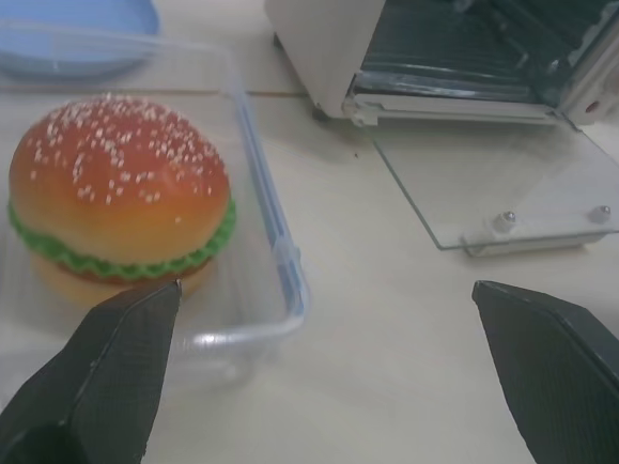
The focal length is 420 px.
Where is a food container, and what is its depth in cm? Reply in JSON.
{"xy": [252, 304], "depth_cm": 20.9}
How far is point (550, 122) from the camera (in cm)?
35.5
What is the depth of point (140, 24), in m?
0.323
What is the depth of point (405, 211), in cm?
27.9
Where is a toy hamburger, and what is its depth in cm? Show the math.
Position in the image: (122, 205)
Opposite edges: (8, 211), (229, 184)
Size in the image = √((229 − 8)² + (211 − 184)²) = 223 px
Actual size ≈ 9.4 cm
Distance = focal length × actual size / size in the image = 420 × 9.4 / 223 = 17.7 cm
